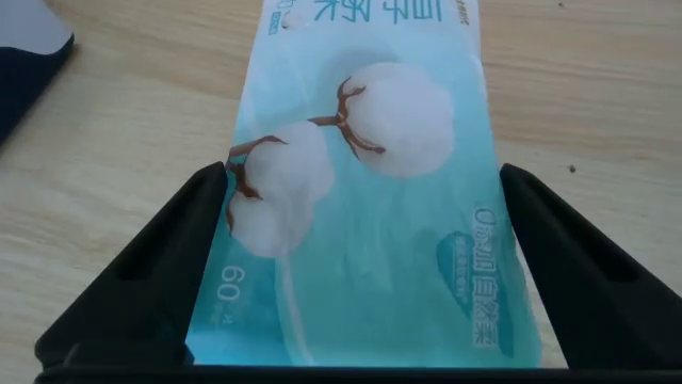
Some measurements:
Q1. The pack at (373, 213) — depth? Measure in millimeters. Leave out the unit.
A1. 106

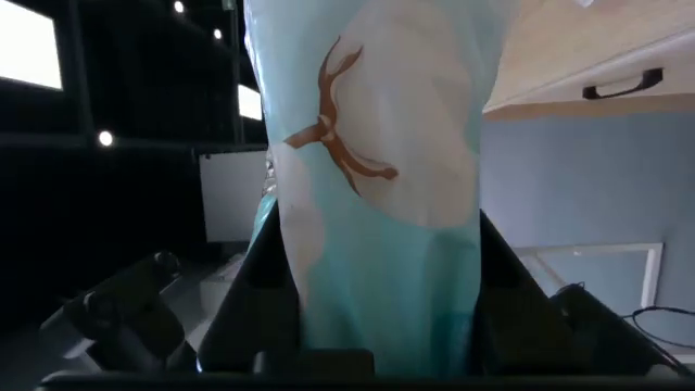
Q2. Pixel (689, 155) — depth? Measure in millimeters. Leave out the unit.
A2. 1348

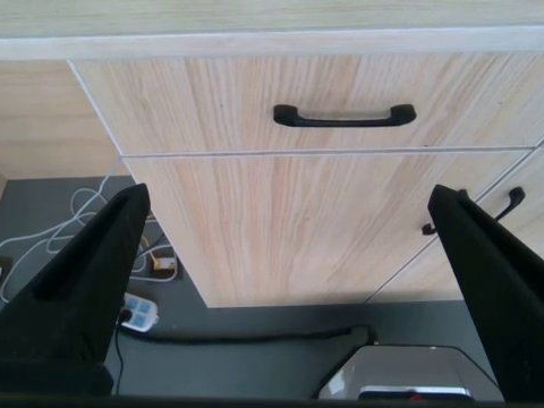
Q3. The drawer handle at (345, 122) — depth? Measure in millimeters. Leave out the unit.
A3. 344

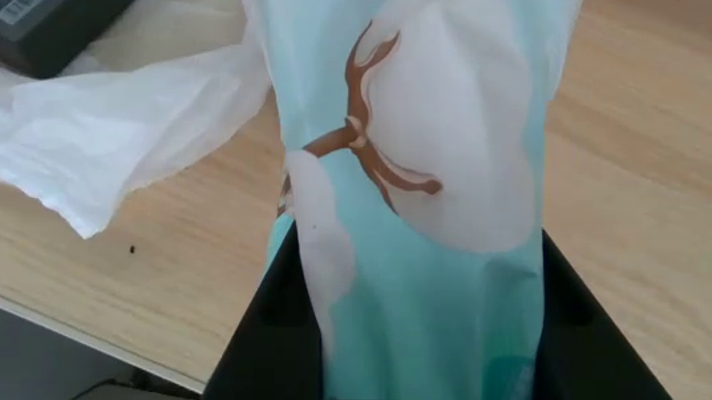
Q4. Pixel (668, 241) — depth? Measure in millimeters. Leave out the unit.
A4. 288

